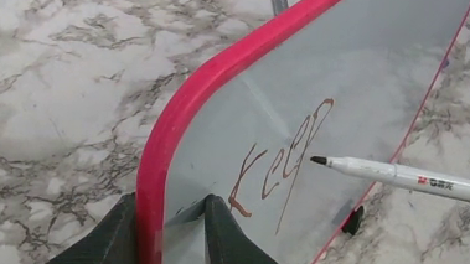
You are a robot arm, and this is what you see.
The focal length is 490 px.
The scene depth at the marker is 8.1 inches.
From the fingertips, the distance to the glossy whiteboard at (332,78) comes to 3.4 inches.
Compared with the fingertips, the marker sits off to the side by 4.0 inches to the right.
